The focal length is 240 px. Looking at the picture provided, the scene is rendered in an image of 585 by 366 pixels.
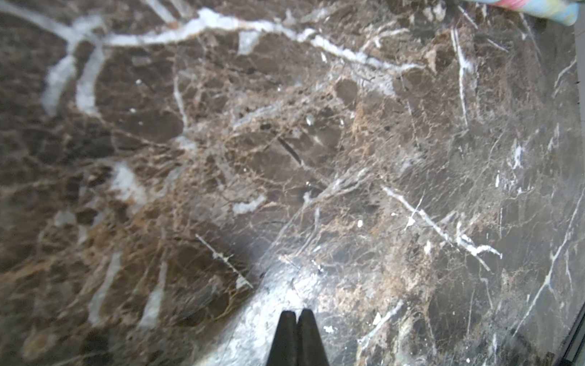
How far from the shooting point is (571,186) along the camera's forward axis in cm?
31.8

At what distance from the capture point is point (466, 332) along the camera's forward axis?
19.9cm

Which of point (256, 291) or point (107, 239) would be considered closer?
point (107, 239)

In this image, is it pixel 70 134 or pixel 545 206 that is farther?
pixel 545 206

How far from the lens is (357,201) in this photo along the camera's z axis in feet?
0.463

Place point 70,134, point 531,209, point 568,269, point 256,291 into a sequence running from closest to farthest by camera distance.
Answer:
1. point 70,134
2. point 256,291
3. point 531,209
4. point 568,269

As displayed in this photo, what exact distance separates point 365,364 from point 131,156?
162mm

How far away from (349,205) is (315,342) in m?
0.077

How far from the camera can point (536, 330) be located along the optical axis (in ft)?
0.883

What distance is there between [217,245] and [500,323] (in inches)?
11.06

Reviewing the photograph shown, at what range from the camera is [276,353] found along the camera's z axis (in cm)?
7.1

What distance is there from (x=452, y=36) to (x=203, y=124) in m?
0.197

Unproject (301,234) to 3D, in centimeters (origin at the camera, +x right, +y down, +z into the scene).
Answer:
(0.5, 2.4, 12.3)

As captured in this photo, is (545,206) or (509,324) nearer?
(509,324)

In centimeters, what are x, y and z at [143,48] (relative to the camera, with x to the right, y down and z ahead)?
(-5.5, -4.7, 9.1)

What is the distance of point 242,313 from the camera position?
0.109 metres

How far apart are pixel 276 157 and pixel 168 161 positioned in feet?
0.151

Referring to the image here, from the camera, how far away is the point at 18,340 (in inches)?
2.98

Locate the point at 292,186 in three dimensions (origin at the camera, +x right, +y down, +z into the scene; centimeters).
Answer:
(0.0, 0.2, 12.1)

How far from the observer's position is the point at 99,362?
0.085m

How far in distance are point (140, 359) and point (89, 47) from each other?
0.106 meters

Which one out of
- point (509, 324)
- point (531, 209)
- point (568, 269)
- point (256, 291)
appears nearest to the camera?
point (256, 291)

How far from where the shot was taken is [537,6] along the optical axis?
20.5 cm
